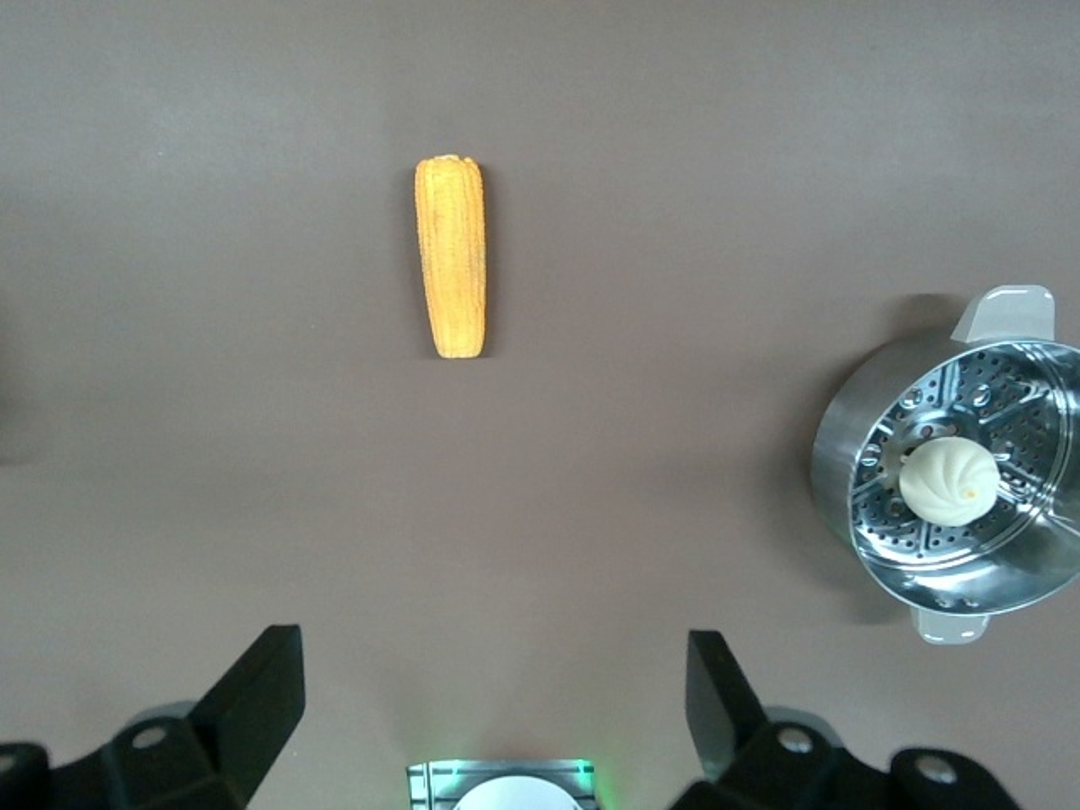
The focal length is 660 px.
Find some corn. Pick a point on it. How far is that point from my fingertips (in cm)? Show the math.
Where the fingertips would meet: pixel (501, 645), depth ≈ 16.4 cm
Corn: pixel (448, 181), depth ≈ 48.0 cm
Ahead = object depth - fingertip depth = 48.0 - 16.4 = 31.6 cm
Right of the fingertips ≈ -6.0 cm
Down from the fingertips ≈ -22.6 cm
Total distance = √(ahead² + right² + down²) = √(31.6² + (-6.0)² + (-22.6)²) = 39.3 cm
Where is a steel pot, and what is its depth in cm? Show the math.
Position in the image: (991, 383)
Edge pixels: (902, 341), (1038, 599)
Size in the image = √((1038 - 902)² + (599 - 341)²) = 292 px
Actual size ≈ 25.1 cm
Distance = focal length · actual size / size in the image = 660 · 25.1 / 292 = 56.7 cm
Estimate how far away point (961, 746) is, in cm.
68.6
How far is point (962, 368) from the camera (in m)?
0.564
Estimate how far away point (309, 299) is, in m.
0.547
